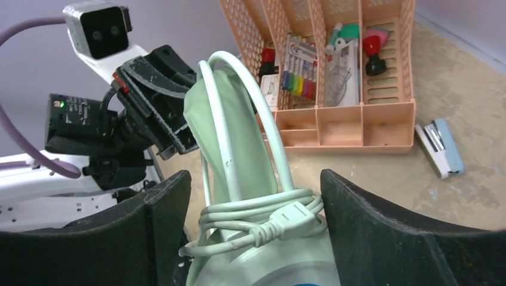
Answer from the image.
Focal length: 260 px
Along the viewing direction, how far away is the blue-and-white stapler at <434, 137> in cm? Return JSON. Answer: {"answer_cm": 45.6}
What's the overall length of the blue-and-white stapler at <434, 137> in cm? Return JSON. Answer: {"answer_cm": 9.4}
